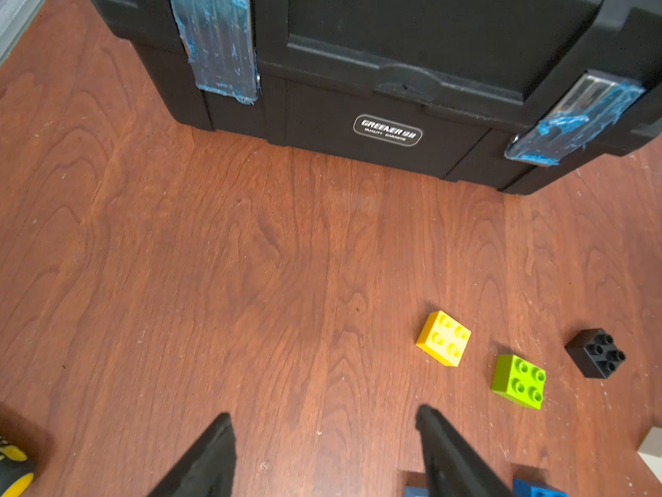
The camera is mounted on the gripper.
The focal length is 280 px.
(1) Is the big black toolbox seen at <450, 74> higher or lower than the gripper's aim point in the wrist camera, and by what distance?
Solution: 10.4 cm up.
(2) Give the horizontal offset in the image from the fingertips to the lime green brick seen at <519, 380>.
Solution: 15.7 cm to the right.
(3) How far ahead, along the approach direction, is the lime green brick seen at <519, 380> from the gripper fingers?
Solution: 10.3 cm.
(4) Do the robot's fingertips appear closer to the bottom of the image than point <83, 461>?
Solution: No.
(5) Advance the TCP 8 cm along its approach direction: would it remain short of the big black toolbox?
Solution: Yes.
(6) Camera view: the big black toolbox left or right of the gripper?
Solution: Right.
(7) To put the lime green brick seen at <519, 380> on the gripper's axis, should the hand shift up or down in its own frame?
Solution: Down.
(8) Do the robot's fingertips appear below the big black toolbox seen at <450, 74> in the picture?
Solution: Yes.
